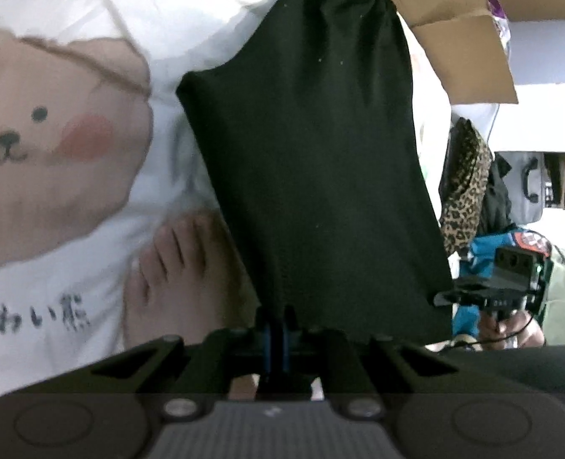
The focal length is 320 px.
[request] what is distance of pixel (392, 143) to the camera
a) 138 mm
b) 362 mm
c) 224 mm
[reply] b
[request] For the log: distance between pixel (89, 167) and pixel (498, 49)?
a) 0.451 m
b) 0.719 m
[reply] b
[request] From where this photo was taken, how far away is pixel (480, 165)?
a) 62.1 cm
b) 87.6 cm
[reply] a
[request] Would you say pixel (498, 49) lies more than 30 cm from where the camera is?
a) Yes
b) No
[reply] a
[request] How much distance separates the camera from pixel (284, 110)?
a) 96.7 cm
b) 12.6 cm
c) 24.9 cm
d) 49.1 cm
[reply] c
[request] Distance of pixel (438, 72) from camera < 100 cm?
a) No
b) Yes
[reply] b
